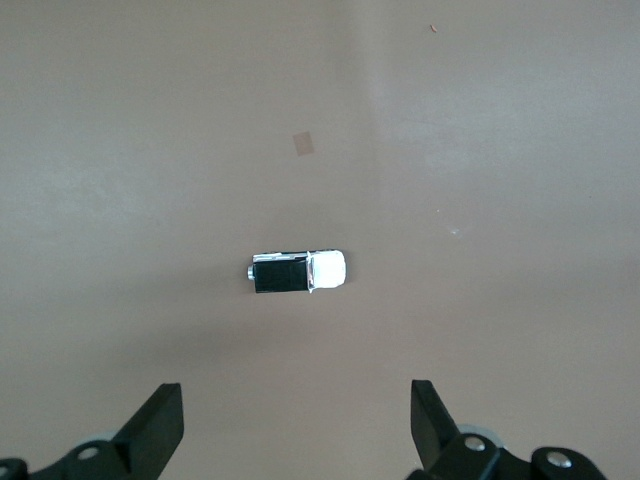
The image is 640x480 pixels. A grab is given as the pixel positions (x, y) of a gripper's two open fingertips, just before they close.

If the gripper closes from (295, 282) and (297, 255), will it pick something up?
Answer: No

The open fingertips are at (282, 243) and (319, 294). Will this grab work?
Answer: Yes

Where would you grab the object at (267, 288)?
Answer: [[296, 244], [298, 292]]

